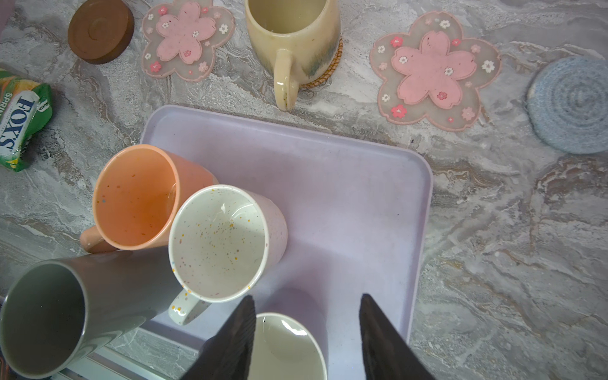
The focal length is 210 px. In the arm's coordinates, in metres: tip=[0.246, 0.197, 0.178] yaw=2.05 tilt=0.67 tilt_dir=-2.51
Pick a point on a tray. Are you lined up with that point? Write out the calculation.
Tray: pixel (345, 197)
Going straight down, the gripper lands at: (322, 260)
Offset right in the picture ≈ 0.030 m
Offset up in the picture ≈ 0.070 m
Picture right, in the arm's axes = (cos(yaw), sin(yaw)) = (cos(2.05), sin(2.05)) = (-0.461, 0.887)
Picture up, in the arm's axes = (-sin(yaw), cos(yaw)) = (-0.887, -0.461)
Move = offset right × picture right + offset up × picture up = 0.030 × (-0.461, 0.887) + 0.070 × (-0.887, -0.461) = (-0.076, -0.006) m
Target = tip + move = (0.246, 0.197) + (-0.076, -0.006) = (0.170, 0.191) m
Length of the move = √((-0.076)² + (-0.006)²) = 0.076 m
Lined up (within 0.02 m)? 0.076 ≥ 0.02, so no
